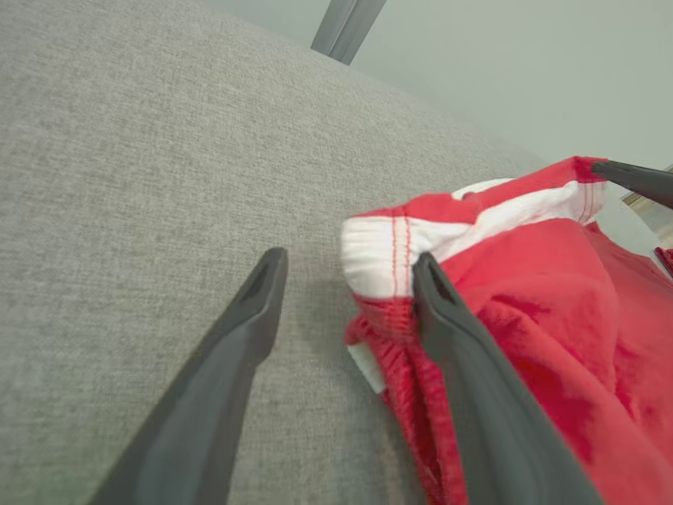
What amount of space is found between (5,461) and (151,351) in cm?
3.6

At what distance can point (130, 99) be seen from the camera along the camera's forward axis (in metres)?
0.137

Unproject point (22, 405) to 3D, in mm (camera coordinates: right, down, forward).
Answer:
(-72, 35, 76)

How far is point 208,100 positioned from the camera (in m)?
0.159

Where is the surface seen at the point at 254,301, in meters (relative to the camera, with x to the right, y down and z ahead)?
(-0.020, 0.012, 0.082)

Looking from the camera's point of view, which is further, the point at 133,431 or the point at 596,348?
the point at 596,348

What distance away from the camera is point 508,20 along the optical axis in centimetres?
54.5

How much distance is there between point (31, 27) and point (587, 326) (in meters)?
0.254

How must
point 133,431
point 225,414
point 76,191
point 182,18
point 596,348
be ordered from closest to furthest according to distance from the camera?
point 225,414 → point 133,431 → point 76,191 → point 596,348 → point 182,18

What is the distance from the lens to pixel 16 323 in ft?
0.272

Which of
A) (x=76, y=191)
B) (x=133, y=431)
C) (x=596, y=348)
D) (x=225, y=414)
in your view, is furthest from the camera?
(x=596, y=348)

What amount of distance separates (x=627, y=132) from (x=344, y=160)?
95.8 centimetres

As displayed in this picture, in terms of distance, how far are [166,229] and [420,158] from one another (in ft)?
0.558

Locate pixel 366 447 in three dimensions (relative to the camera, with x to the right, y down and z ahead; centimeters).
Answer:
(0.9, 6.2, 11.0)

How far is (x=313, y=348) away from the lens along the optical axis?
11.8 centimetres

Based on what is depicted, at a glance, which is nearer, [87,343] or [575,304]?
[87,343]

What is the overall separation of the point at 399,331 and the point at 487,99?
720 millimetres

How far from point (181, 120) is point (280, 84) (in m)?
0.078

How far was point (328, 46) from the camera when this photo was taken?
54.8cm

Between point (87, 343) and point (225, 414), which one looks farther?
point (87, 343)

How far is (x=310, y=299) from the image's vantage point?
0.418 ft

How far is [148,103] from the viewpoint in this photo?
0.140 metres

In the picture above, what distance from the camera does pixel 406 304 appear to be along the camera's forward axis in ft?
0.303
